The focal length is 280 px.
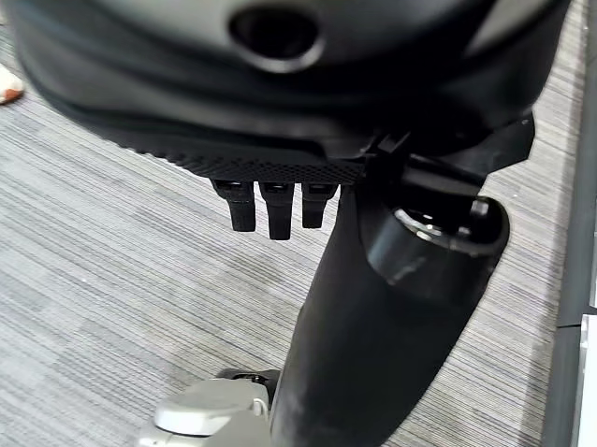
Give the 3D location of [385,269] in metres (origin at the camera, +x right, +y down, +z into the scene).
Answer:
(0.020, 0.011, 0.065)

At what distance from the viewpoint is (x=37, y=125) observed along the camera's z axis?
2.157 ft

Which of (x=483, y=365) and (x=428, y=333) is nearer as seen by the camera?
(x=428, y=333)

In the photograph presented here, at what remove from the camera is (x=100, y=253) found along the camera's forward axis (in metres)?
0.577

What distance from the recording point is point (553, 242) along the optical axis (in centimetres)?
67.7

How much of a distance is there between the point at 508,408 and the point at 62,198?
100.5cm

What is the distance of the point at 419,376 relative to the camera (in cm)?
7.3

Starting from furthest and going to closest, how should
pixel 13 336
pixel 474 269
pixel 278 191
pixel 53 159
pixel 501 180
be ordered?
1. pixel 501 180
2. pixel 53 159
3. pixel 13 336
4. pixel 278 191
5. pixel 474 269

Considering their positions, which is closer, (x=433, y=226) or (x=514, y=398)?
(x=433, y=226)

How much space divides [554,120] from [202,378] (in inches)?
44.57

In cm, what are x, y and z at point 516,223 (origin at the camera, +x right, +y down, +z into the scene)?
(54.5, -0.1, 68.9)

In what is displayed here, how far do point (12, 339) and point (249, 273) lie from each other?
16.68 inches

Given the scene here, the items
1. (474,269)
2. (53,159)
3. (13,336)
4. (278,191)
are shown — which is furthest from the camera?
(53,159)

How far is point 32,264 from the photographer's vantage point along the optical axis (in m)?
0.559

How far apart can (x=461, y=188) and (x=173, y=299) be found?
0.587m

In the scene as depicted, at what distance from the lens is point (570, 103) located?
0.829m

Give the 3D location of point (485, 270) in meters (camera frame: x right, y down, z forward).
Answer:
(0.043, 0.011, 0.063)

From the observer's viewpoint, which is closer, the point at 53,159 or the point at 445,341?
the point at 445,341

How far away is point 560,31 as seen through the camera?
0.051 m

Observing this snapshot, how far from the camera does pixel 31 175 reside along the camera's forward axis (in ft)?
2.029

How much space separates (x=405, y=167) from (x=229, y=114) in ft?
0.130

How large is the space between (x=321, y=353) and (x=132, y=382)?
57.3 centimetres

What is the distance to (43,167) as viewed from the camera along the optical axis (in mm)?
626
